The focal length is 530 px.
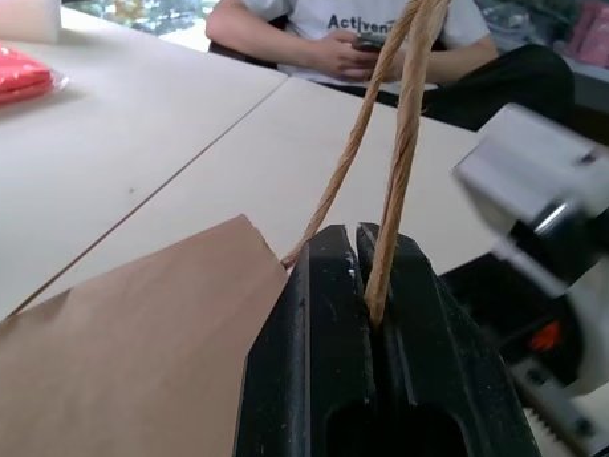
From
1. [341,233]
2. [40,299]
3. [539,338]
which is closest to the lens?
[341,233]

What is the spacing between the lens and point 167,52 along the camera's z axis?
69.7 cm

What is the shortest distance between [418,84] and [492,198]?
99 mm

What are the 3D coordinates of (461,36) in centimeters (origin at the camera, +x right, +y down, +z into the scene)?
(34.7, -42.5, 114.9)

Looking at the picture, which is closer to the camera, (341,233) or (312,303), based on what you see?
(312,303)

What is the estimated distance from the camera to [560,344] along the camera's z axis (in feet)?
0.63

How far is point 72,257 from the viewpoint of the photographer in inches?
13.27

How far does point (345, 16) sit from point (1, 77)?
781 millimetres

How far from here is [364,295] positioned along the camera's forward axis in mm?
70

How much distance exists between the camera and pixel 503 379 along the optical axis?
0.06 metres

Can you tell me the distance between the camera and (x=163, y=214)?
39.6 cm

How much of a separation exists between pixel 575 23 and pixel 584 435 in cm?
152.9

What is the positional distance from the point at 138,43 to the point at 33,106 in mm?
253

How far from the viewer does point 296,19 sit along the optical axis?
1116 millimetres

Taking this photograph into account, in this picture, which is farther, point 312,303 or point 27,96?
point 27,96

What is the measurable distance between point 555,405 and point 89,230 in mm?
301

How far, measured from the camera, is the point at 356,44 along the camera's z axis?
97.3 cm

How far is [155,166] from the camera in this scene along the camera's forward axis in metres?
0.45

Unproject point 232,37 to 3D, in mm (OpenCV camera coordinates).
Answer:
(-145, -386, 1048)

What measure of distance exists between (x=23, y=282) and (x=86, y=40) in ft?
1.55

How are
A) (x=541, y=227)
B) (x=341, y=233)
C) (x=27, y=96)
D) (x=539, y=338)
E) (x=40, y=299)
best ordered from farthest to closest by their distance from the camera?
1. (x=27, y=96)
2. (x=40, y=299)
3. (x=539, y=338)
4. (x=541, y=227)
5. (x=341, y=233)

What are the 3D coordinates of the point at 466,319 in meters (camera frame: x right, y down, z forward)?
(0.021, 0.012, 0.069)

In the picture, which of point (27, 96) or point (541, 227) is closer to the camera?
point (541, 227)
